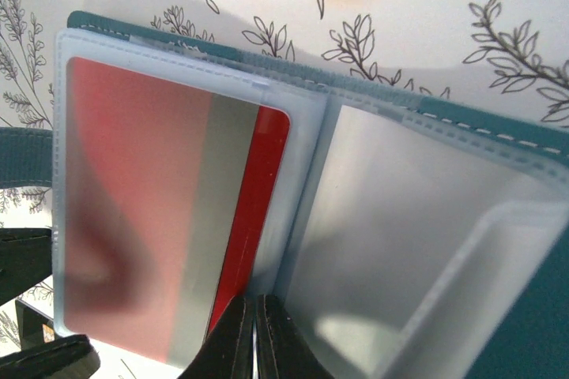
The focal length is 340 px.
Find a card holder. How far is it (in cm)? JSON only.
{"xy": [398, 227], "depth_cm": 7.0}
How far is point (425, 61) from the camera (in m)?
0.067
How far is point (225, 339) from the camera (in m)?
0.067
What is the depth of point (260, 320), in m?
0.078
